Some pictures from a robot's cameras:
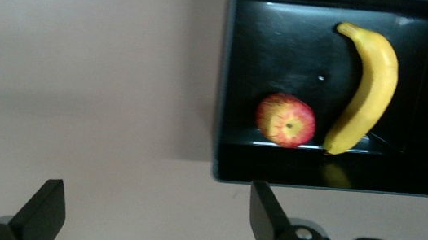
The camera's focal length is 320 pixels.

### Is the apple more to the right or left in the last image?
right

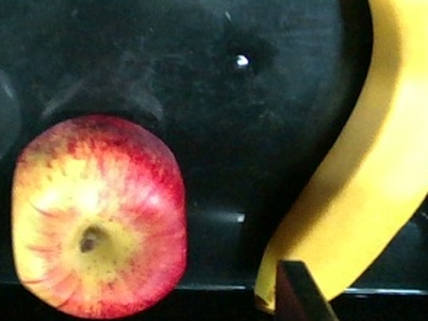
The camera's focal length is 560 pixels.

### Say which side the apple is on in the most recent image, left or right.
left

